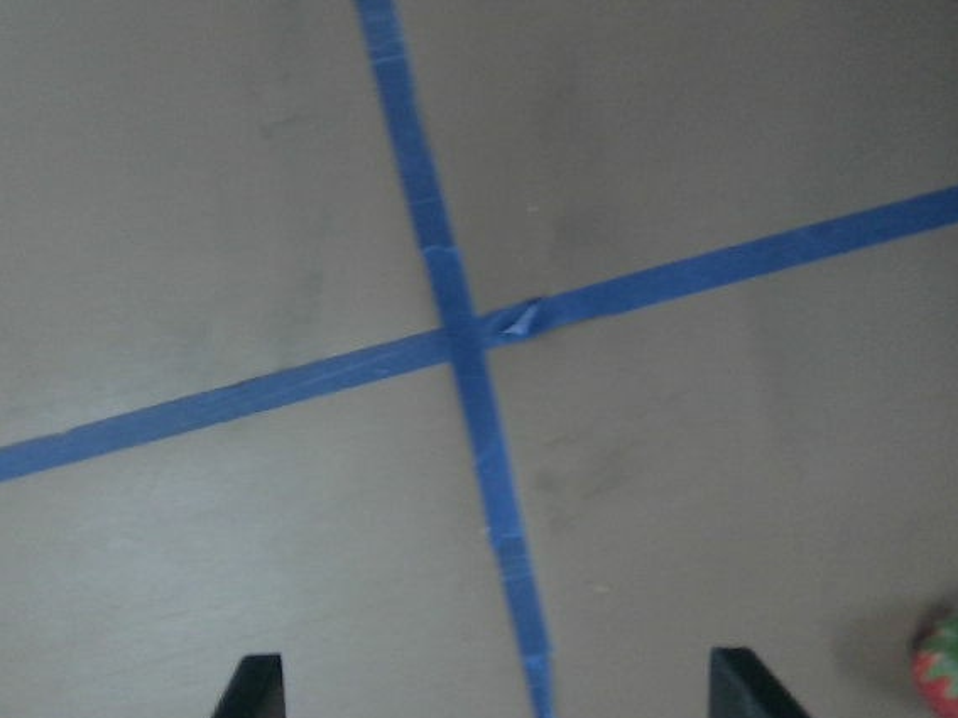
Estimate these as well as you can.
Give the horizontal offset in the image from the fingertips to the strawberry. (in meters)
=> 0.134 m right
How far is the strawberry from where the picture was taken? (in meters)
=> 0.224 m
